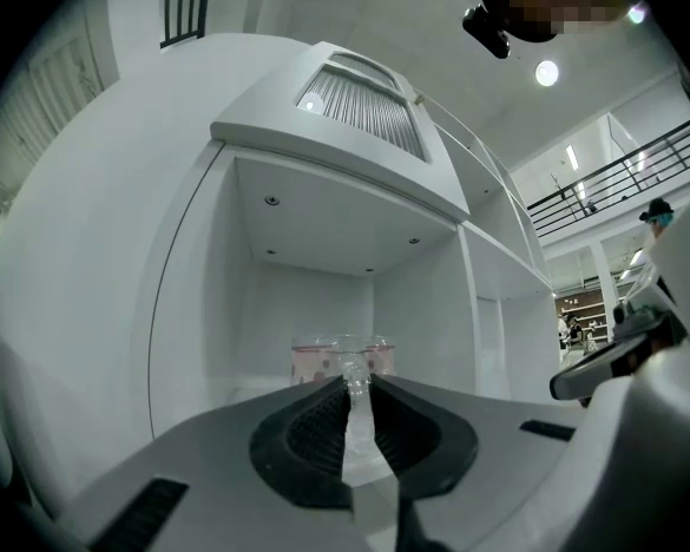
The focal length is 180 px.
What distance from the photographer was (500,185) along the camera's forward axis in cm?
44.8

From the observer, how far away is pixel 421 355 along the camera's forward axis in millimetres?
227

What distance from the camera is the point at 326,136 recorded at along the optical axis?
0.137 meters

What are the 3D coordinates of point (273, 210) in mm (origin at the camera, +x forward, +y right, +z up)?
(185, -80, 73)

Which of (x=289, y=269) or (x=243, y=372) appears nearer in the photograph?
(x=243, y=372)

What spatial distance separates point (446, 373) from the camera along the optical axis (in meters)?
0.181

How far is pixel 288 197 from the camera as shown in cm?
16.8

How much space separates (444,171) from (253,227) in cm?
26.7

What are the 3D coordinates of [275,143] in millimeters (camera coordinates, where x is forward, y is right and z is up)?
(126, -59, 112)

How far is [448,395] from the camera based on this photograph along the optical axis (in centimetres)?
6.6

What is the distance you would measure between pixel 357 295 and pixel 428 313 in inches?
6.93

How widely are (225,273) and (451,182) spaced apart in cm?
29.5

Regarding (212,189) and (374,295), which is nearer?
(212,189)

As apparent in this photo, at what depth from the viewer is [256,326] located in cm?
29.4

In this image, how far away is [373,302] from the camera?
38.4cm

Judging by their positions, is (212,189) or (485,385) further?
(485,385)

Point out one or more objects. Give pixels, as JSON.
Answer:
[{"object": "cup", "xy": [327, 360]}]

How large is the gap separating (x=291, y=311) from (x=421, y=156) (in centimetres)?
33.0
